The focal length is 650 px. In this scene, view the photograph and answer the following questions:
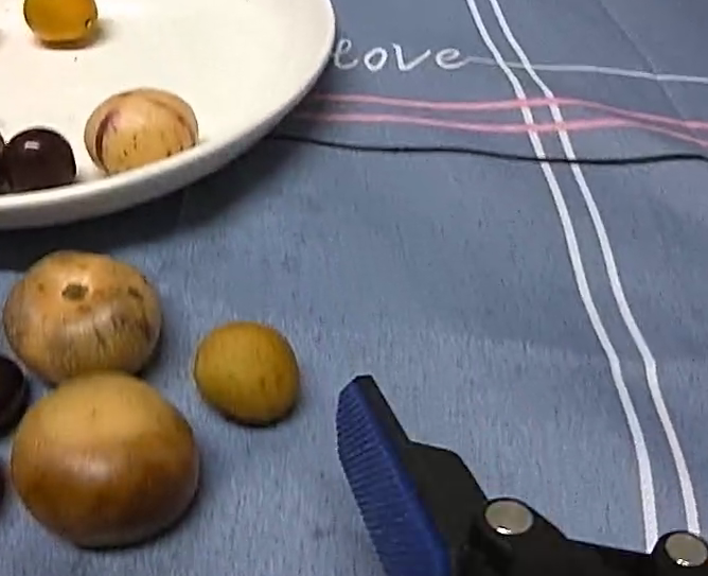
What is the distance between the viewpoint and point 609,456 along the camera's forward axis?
0.563ft

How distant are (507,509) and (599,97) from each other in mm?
248

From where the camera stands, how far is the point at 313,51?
0.257 meters

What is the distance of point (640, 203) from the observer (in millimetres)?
240

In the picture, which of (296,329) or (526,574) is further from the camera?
(296,329)

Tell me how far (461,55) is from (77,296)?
21.9cm

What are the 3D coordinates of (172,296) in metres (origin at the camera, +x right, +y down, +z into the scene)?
(-0.057, 0.003, 0.200)

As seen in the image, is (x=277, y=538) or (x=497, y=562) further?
(x=277, y=538)

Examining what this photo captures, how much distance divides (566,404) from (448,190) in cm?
9.4

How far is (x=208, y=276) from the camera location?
20.7 cm

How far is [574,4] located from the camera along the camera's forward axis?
1.146 feet

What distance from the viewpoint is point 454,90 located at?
28.2 cm

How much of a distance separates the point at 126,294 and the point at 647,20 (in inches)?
13.54

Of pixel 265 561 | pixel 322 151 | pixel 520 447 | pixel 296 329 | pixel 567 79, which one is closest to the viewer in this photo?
pixel 265 561

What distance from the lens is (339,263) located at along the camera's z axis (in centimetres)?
21.4

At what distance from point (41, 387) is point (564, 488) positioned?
0.494 feet

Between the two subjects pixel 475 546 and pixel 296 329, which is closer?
pixel 475 546

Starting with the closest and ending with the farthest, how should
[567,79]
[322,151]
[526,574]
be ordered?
1. [526,574]
2. [322,151]
3. [567,79]

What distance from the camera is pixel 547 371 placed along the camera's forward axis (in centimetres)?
19.0

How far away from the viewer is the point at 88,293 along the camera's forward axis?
167mm

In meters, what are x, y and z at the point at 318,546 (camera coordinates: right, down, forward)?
(-0.006, 0.063, 0.152)

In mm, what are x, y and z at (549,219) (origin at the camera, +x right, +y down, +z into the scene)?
(73, -23, 233)

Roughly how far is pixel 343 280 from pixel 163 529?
0.096m
